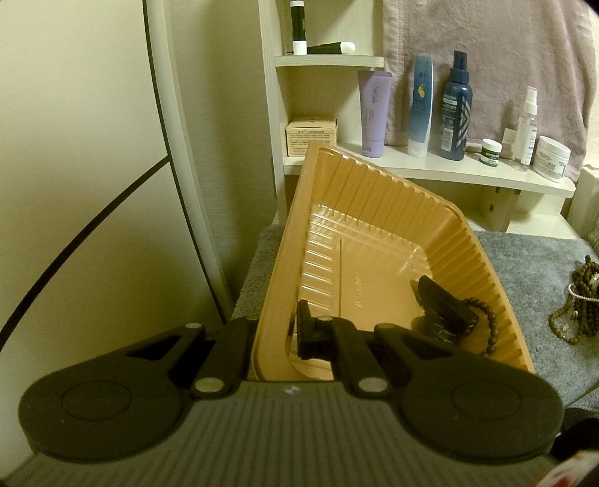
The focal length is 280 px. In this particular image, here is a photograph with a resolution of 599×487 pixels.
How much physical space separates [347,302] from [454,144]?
26.2cm

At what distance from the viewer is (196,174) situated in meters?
0.419

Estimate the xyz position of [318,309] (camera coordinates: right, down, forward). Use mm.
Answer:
(18, 54, 200)

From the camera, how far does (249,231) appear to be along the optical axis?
0.510 meters

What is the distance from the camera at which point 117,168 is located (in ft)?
0.891

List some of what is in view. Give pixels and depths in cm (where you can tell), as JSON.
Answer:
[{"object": "dark bead bracelet", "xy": [487, 322]}, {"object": "black hair clip", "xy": [446, 315], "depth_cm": 21.2}, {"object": "orange tray", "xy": [374, 195], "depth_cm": 30.4}]

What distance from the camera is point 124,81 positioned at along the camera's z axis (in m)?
0.252

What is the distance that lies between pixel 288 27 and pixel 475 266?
0.364 m

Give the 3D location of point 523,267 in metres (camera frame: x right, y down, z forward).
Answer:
(0.310, 0.042, 0.277)

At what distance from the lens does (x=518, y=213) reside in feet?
1.270

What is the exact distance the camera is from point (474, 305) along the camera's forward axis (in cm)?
20.8

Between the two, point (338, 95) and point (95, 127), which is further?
point (338, 95)

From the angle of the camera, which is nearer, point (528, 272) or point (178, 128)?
point (528, 272)

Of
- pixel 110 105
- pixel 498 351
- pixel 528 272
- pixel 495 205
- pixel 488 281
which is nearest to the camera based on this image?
pixel 498 351

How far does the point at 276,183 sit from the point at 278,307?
24.6 centimetres

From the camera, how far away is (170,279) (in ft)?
1.300

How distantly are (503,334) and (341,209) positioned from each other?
0.216 m

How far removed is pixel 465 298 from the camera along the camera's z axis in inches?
9.00
